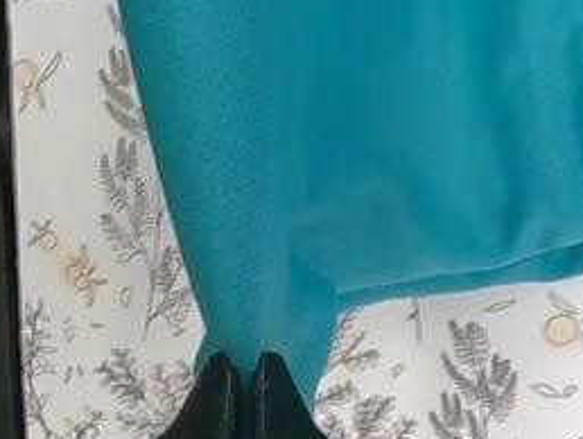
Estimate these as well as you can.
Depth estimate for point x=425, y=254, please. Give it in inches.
9.4 inches.
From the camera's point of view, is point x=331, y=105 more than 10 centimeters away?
Yes.
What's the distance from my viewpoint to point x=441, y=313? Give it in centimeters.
26.3 centimeters.
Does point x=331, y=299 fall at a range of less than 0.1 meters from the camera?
No.
